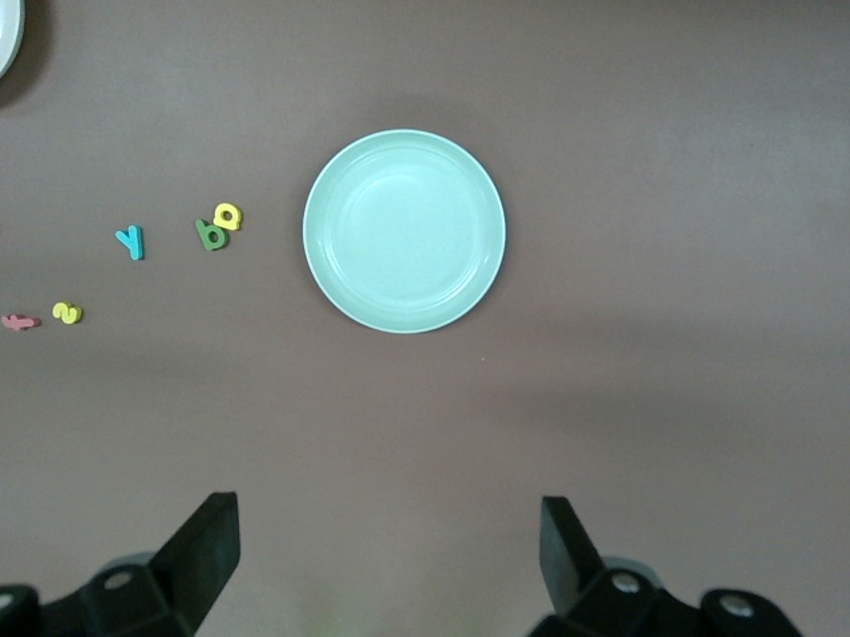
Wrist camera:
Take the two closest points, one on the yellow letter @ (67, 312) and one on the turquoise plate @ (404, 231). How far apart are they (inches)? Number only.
10.2
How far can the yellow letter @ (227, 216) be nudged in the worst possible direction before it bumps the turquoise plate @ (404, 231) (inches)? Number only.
2.7
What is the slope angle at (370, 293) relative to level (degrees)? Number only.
8
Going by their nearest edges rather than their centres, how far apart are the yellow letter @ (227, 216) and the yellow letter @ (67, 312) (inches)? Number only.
7.0
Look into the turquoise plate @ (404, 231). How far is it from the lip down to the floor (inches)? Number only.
0.6
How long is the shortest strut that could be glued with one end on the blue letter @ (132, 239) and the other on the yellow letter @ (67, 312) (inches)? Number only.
3.3
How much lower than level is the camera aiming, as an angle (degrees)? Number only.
77
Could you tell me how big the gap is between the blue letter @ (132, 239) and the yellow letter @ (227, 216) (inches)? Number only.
3.1
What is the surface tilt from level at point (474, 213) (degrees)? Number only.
15
